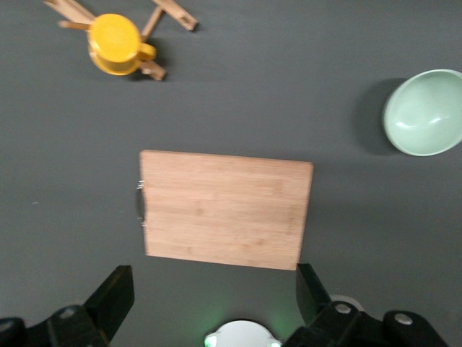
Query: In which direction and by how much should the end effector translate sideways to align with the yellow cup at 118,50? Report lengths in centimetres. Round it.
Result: 16cm left.
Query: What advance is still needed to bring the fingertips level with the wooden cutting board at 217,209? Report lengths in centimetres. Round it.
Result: 40cm.
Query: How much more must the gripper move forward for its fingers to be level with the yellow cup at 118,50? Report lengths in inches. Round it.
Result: 10in.
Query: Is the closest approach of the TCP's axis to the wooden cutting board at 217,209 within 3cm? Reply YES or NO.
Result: NO.
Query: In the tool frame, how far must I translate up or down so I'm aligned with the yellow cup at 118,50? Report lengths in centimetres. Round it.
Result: 22cm up.
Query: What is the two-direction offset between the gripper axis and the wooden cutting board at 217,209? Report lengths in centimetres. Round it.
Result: 2cm left, then 4cm down.
